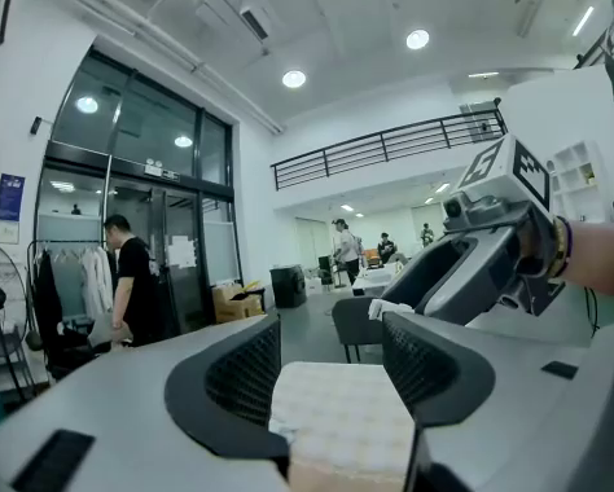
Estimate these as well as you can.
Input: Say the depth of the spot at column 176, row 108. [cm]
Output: I'd say 304 cm.
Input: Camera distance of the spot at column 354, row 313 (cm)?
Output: Close to 134 cm.
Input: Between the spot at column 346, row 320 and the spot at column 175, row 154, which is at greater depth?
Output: The spot at column 175, row 154 lies farther out.
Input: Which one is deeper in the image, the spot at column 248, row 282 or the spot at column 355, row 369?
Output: I'd go with the spot at column 248, row 282.
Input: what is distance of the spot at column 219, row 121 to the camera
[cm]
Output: I'd estimate 408 cm.
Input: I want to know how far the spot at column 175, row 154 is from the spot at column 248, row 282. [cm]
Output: Around 298 cm, point to point.
